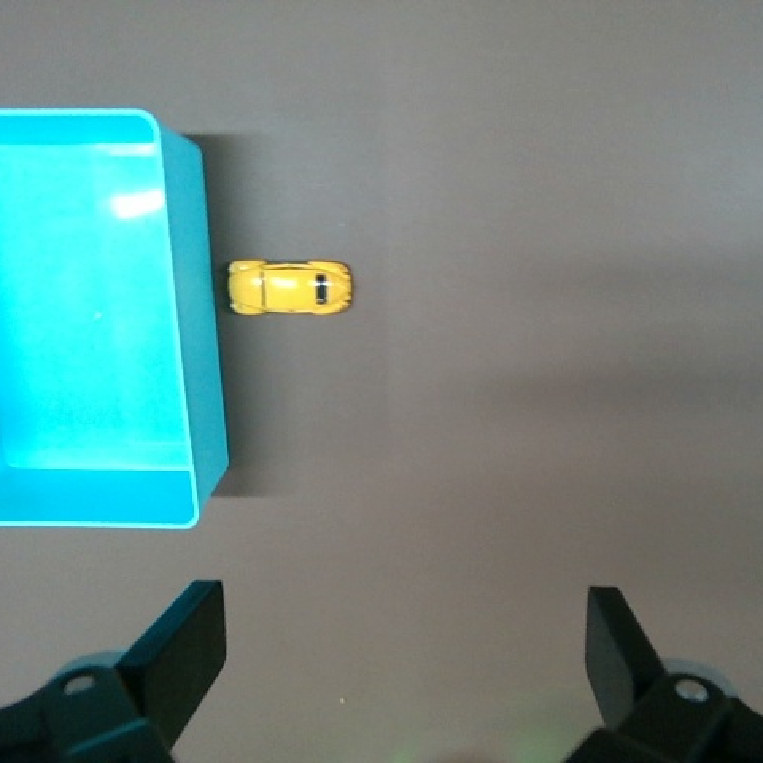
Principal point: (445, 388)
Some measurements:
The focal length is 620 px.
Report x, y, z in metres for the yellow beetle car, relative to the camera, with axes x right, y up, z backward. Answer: (-0.111, 0.087, -0.526)
